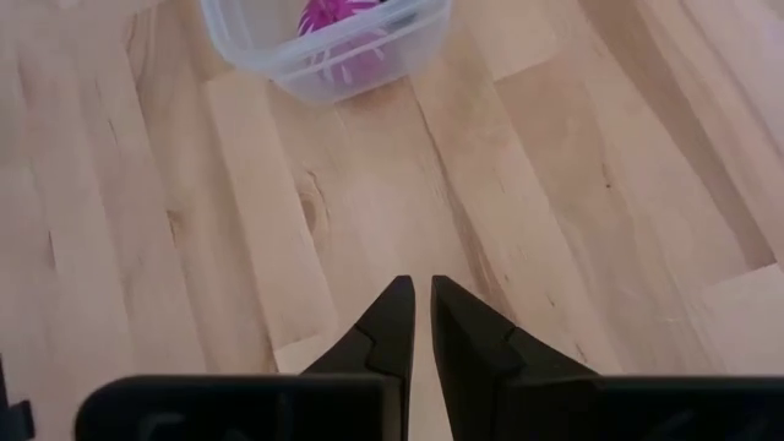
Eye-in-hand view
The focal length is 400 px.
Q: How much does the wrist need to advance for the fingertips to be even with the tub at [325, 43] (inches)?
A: 3.8 in
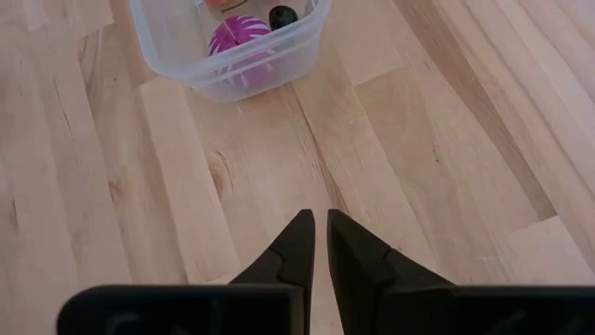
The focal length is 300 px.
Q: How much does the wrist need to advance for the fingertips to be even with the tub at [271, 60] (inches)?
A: 5.1 in
